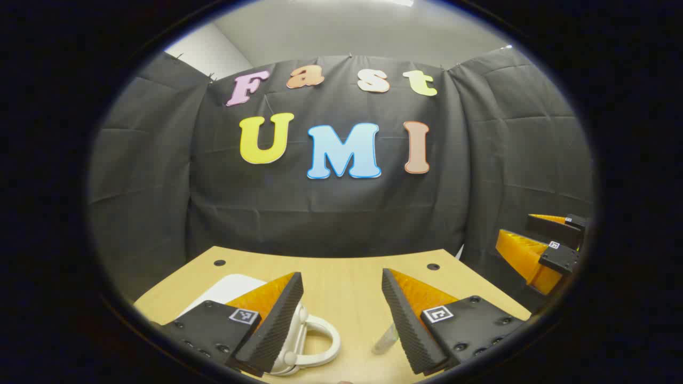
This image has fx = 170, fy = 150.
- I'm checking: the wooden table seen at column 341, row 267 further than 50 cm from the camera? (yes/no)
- Yes.
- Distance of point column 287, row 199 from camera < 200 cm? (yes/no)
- Yes.
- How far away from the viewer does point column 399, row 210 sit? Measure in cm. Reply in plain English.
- Along the camera's viewing axis, point column 399, row 210 is 103.1 cm out.
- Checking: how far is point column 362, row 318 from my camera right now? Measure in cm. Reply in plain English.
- From the lens, point column 362, row 318 is about 36.2 cm away.
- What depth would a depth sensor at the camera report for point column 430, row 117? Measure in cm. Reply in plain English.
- The estimated depth of point column 430, row 117 from the camera is 100.4 cm.
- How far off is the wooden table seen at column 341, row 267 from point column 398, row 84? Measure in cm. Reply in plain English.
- Measured in 3D, the distance from point column 398, row 84 to the wooden table seen at column 341, row 267 is 143.5 cm.
